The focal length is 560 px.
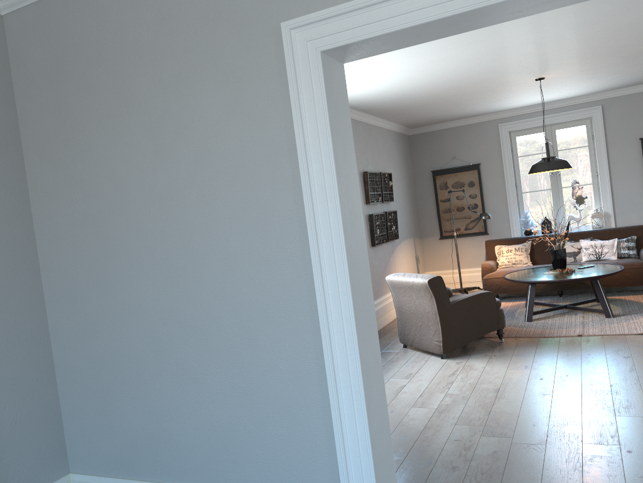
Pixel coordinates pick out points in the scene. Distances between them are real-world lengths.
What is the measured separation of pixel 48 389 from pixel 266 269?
139 centimetres

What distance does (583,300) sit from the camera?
663 centimetres

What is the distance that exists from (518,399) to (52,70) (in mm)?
3572

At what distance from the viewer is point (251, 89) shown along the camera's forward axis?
2.19 m

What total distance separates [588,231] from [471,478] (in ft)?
18.9

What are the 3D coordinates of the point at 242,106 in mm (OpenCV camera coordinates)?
(-316, -521, 2215)

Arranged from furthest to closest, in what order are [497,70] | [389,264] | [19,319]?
1. [389,264]
2. [497,70]
3. [19,319]

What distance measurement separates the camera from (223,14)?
2215 millimetres

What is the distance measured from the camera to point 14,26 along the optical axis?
8.90 ft

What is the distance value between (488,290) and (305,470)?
5.92 m

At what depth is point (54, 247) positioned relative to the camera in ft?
8.95

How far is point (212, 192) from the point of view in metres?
2.31

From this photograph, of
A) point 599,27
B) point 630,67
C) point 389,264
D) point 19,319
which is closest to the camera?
point 19,319

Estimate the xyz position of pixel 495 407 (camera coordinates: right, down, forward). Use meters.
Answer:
(1.22, 1.18, 3.89)

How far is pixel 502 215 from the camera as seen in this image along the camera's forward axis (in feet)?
28.7

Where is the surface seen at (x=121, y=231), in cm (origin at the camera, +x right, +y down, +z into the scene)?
(-91, -3, 253)

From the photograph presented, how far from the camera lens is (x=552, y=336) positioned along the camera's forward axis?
5526mm

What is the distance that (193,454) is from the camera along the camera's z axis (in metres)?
2.47

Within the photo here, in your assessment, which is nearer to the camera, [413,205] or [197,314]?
[197,314]

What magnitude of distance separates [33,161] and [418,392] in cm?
319

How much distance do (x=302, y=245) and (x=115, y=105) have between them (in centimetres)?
110

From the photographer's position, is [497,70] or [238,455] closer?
[238,455]
